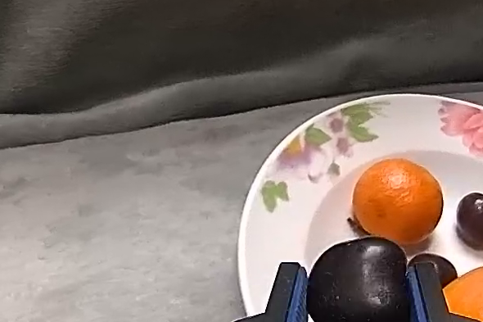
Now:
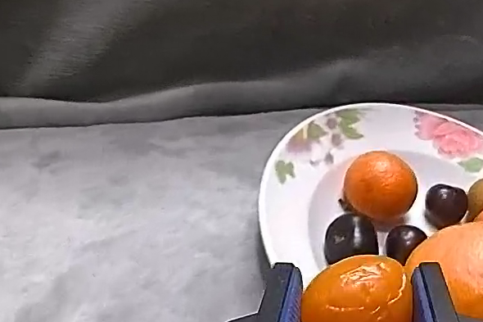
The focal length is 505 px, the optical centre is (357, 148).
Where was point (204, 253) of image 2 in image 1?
[181, 299]
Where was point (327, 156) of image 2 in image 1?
[331, 167]
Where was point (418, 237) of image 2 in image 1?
[446, 271]
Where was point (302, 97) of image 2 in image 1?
[310, 86]
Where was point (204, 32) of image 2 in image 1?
[179, 23]
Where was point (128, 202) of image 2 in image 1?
[97, 237]
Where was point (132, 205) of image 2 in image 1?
[100, 240]
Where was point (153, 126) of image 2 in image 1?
[130, 137]
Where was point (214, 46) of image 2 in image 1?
[193, 38]
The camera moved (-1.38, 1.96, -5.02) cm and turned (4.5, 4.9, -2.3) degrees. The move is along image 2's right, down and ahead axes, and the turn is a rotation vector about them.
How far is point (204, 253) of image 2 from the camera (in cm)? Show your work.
In image 1: (181, 299)
Lens distortion: too large to triangulate
Estimated depth ~ 21.3 cm
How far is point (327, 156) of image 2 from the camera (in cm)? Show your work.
In image 1: (331, 167)
Lens distortion: small
With the camera's turn undone = (331, 167) rotated by (-4.5, -4.9, 2.3) degrees = (286, 205)
Shift in y = 205 - 156 = 49 px
Pixels from centre = 205 - 148 = 57 px
Depth = (focal length * move down - pixels from centre * move ahead) / shift = (505 * 1.96 - 57 * (-5.02)) / 49 = (989.8 - (-286.14)) / 49 = 1275.94 / 49 = 26.0 cm
